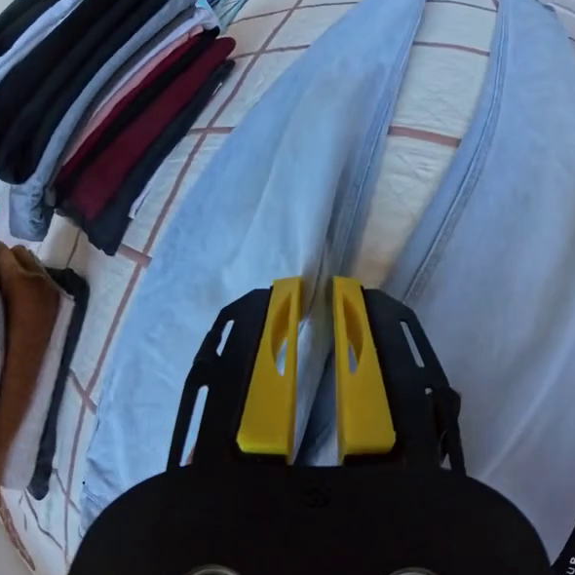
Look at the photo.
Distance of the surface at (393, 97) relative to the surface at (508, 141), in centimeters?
14.1 cm

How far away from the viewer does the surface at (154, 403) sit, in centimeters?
27.6 cm

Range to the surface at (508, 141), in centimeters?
19.4 cm

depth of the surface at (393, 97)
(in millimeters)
261 mm

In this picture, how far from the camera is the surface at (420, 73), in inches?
10.3 in

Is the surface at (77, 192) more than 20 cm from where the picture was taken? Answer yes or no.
yes

